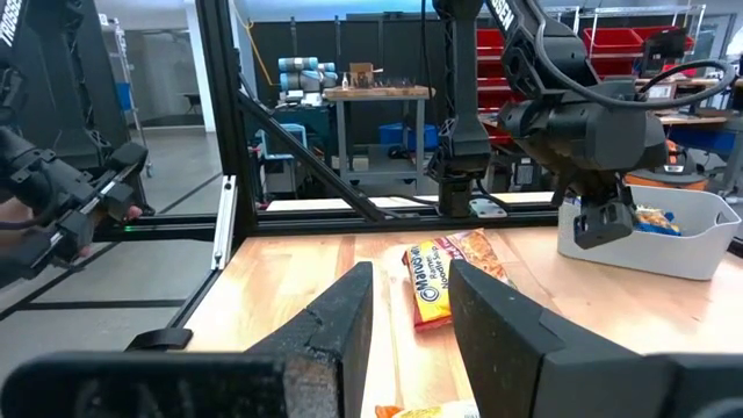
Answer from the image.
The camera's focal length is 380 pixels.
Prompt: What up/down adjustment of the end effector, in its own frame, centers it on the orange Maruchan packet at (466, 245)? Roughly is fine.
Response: 0.14 m down.

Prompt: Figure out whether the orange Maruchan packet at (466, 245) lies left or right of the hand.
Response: Right.

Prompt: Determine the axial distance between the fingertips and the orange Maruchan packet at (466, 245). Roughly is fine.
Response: 0.32 m.

